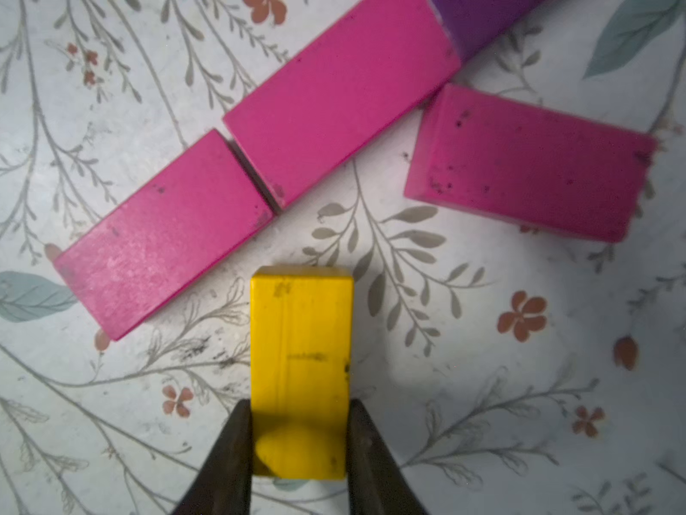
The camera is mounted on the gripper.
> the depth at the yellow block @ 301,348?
8.3 cm
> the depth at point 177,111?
8.5 cm
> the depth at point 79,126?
8.1 cm
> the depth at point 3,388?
8.9 cm
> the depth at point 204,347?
9.7 cm
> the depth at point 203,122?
8.7 cm
